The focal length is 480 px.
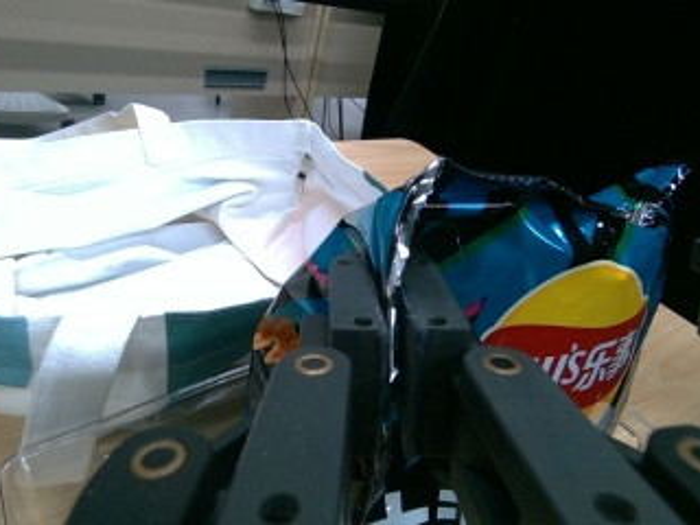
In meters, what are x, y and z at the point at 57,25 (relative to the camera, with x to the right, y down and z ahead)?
(-0.721, -0.587, 1.131)

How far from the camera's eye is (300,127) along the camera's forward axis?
14.23 inches

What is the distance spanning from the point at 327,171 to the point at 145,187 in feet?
0.460

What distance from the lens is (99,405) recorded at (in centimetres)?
16.5

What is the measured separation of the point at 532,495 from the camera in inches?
2.05

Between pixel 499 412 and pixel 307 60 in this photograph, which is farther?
pixel 307 60

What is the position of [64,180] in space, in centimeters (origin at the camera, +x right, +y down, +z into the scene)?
(-20.7, -6.0, 33.4)

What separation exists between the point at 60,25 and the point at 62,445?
4.343 ft

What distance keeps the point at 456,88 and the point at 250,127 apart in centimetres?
130.8

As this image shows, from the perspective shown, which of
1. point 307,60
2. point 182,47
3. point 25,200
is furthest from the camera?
point 307,60

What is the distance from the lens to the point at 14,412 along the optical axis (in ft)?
0.682

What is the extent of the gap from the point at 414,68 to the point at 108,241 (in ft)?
4.135

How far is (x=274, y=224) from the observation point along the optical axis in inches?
15.35

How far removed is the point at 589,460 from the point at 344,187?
1.011 ft

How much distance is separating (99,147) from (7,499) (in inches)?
9.36

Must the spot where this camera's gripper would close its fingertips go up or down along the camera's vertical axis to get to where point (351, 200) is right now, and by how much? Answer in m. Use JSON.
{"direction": "up", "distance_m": 0.053}

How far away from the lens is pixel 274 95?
5.173 ft

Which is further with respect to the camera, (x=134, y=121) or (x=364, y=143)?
(x=364, y=143)

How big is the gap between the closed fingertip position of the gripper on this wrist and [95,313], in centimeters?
11.0

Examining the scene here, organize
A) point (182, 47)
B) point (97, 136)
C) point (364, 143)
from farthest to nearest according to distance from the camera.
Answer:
point (182, 47) > point (364, 143) > point (97, 136)

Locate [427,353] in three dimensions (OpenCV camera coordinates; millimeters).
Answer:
(13, 15, 79)

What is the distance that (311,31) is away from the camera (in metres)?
1.503

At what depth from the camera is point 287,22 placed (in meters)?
1.445

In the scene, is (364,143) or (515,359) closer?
(515,359)

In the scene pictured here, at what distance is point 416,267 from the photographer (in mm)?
103

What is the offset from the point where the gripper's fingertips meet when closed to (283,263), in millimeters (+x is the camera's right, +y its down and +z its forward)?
(-56, -7, 251)

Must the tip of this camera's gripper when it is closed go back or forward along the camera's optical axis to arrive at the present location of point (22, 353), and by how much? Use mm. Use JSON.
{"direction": "forward", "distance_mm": 49}
